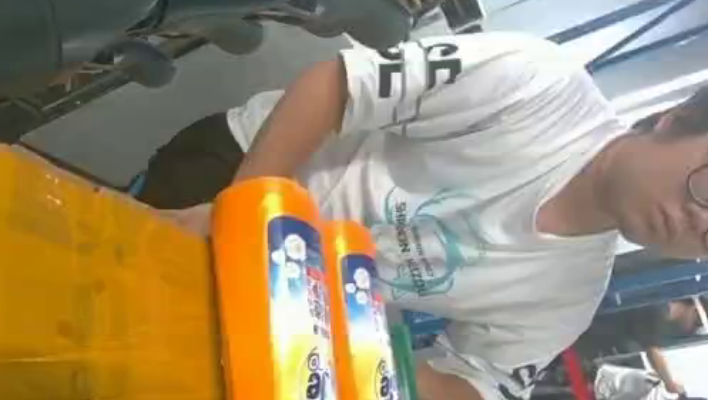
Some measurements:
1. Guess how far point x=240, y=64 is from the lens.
107.9 cm
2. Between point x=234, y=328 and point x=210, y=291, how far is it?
3.9 cm
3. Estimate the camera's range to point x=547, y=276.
78.8 cm
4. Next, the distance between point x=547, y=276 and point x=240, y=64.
62.7 cm
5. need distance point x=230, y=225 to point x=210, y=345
8.4 cm
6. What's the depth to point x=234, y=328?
39.5 cm
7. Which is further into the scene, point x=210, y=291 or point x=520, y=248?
point x=520, y=248
